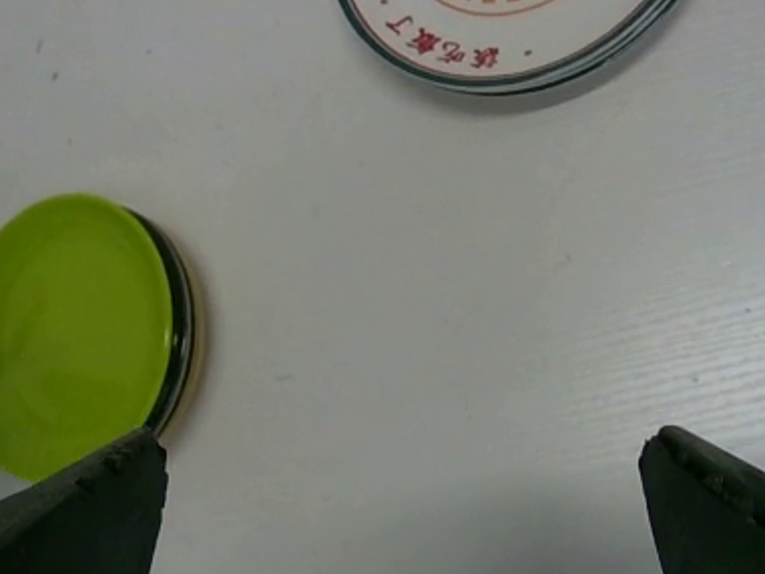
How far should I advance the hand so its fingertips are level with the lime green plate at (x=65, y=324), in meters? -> The lime green plate at (x=65, y=324): 0.205 meters.
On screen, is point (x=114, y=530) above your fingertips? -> No.
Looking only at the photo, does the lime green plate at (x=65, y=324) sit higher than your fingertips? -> Yes.
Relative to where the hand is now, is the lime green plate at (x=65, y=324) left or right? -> That's left.
